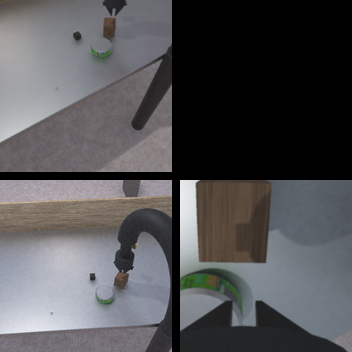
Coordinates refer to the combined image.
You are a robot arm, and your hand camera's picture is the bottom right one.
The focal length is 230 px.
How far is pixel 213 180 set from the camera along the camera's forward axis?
14.5 centimetres

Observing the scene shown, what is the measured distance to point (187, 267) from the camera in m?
0.224

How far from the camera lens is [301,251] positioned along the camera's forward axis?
230mm

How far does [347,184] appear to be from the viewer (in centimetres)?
20.2

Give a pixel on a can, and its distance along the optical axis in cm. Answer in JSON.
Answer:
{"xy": [198, 300], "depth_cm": 20.4}

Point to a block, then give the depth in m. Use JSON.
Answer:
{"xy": [233, 218], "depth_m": 0.147}
